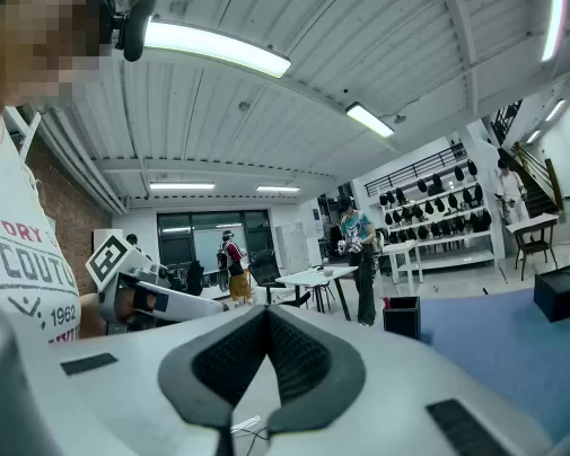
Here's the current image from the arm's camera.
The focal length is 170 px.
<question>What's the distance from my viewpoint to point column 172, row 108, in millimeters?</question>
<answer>Looks like 1411 mm.</answer>
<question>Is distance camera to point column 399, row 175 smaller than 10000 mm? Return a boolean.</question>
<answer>True</answer>
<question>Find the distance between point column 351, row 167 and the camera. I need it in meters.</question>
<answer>4.134 m, roughly.</answer>
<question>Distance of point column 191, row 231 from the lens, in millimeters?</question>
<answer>Looks like 3893 mm.</answer>
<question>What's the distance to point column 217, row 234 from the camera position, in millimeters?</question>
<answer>Roughly 4255 mm from the viewpoint.</answer>
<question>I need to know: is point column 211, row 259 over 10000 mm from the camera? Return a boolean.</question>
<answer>False</answer>
